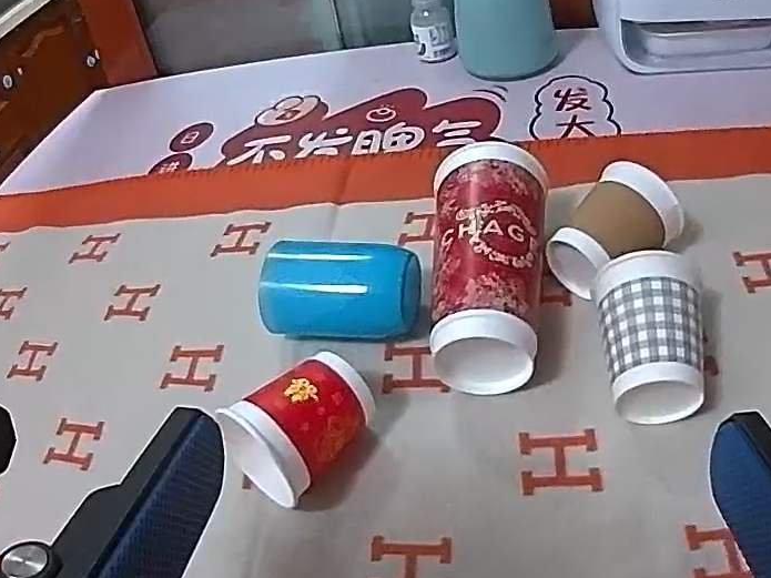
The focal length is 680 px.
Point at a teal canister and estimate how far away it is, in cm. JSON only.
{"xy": [507, 39], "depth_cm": 73.9}
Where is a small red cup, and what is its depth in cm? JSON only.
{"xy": [292, 424], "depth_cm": 36.1}
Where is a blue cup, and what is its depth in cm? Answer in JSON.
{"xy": [316, 289], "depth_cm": 45.4}
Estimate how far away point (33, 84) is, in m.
1.69
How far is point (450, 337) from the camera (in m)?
0.40
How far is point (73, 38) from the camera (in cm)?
187.4
